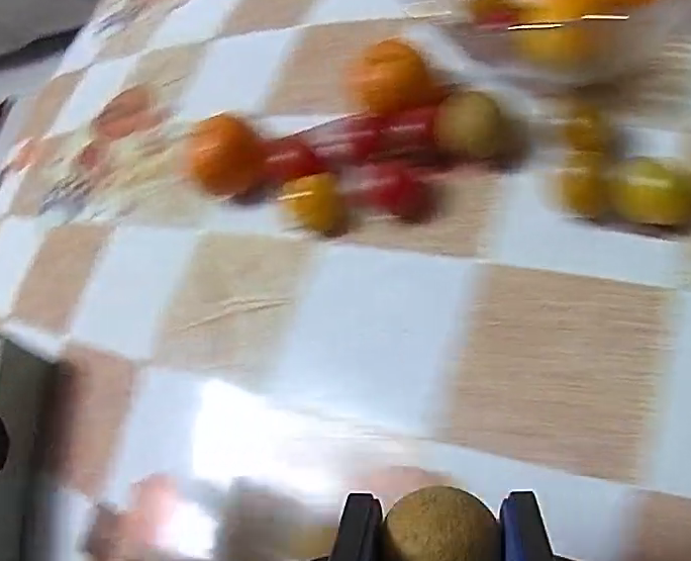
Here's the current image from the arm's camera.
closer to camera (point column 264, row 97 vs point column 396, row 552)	Point column 396, row 552.
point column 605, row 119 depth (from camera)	19.5 cm.
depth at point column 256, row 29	33.7 cm.
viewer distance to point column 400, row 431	19.4 cm.
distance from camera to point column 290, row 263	24.6 cm.
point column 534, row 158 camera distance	21.9 cm.
